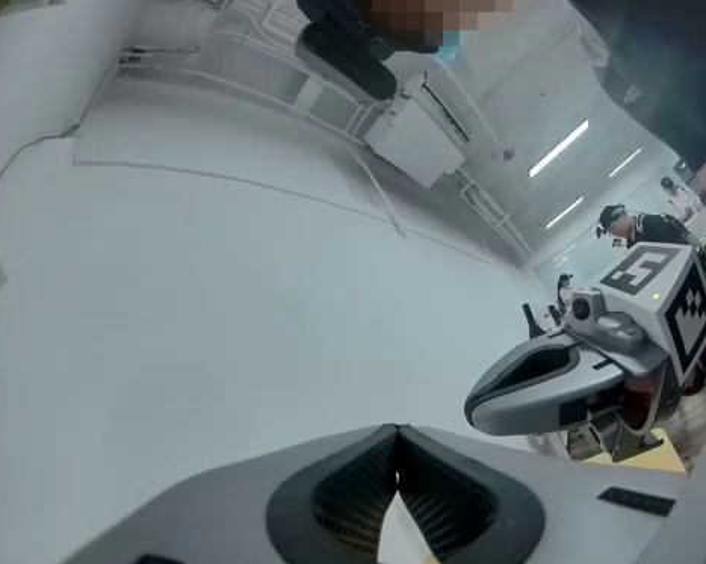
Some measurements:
How far does the point at (x=260, y=118) lie from the point of view of this shot? In meters, please. A rough figure will do.
Answer: 1.45
What's the distance to the point at (x=469, y=288) from the camera position? In meters, please. A rough figure will do.
Answer: 1.75
What's the length of the vector from the point at (x=386, y=144) to the point at (x=278, y=425)? In meters, please. A rough figure will do.
Answer: 2.07
Is the point at (x=278, y=425) more distant from the camera than 1 metre?
Answer: no
Which is closer to the camera if you compare the point at (x=439, y=427) and the point at (x=192, y=288)?
Answer: point at (x=192, y=288)
